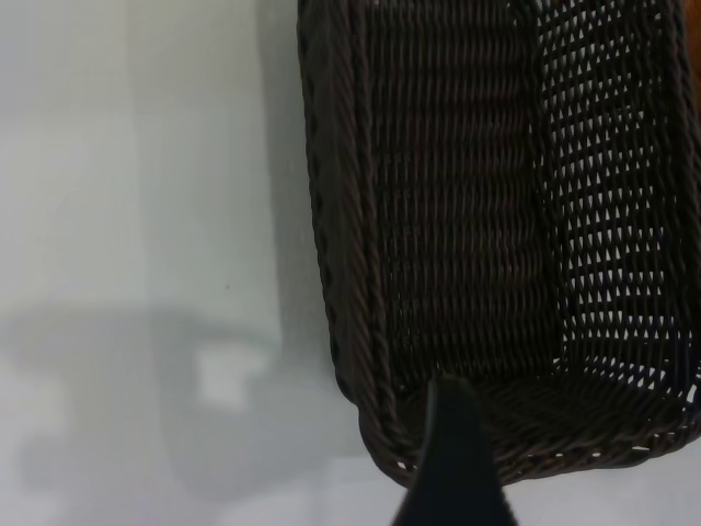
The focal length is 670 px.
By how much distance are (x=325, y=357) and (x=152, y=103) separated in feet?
0.557

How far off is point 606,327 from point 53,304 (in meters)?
0.301

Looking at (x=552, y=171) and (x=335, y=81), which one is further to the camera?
(x=552, y=171)

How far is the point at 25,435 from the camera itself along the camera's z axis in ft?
1.090

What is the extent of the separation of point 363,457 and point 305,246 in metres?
0.125

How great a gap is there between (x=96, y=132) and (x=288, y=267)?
124mm

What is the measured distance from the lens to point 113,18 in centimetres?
36.9

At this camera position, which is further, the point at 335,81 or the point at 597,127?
the point at 597,127

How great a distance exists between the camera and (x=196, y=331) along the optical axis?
36.2 cm

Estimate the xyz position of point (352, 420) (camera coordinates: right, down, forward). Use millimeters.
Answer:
(-3, 85, 381)

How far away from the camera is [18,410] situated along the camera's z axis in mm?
332

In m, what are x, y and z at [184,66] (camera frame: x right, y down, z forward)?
(-0.097, -0.115, 0.377)

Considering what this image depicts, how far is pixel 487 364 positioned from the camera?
397 mm

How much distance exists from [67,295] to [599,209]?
29.6 cm

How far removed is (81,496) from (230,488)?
0.073 meters

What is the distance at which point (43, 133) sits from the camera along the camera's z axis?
1.153 ft

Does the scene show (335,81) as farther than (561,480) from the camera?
No

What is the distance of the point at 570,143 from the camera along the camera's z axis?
410 mm

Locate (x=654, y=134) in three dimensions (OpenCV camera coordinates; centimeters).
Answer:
(15.6, -7.2, 35.8)

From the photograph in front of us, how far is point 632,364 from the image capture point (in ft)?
1.217

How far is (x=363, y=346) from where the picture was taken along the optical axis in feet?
0.926
